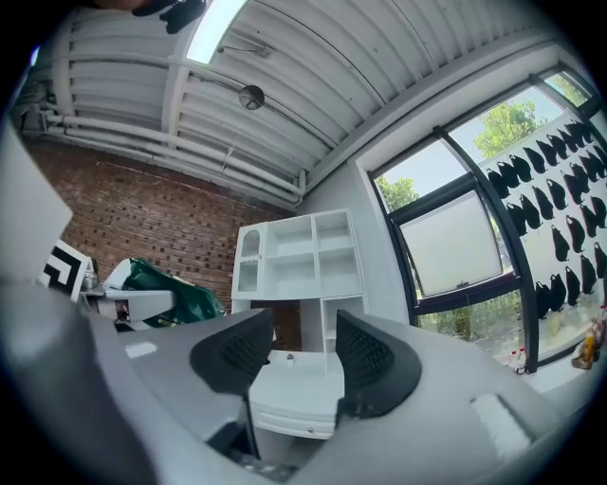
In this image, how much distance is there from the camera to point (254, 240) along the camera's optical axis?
3.877ft

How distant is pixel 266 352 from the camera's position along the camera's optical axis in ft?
0.266

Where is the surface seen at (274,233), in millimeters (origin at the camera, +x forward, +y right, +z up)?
(1351, -292, 60)

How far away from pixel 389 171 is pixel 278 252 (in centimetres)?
154.0

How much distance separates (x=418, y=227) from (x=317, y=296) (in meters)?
1.132

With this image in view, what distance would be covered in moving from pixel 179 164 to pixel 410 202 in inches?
95.63

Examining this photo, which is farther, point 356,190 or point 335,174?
point 335,174

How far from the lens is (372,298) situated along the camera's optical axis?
975 millimetres

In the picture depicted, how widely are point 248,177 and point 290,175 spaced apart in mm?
689

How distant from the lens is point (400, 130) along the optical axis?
40.54 inches

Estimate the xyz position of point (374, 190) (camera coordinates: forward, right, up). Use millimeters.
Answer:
(1410, 744, 527)

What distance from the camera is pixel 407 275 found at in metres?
1.030

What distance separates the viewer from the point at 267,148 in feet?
5.016

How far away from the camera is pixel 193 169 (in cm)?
122.9

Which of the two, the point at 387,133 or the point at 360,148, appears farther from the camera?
the point at 360,148

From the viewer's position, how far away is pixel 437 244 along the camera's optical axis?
1.000 metres

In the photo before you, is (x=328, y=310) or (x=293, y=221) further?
(x=293, y=221)
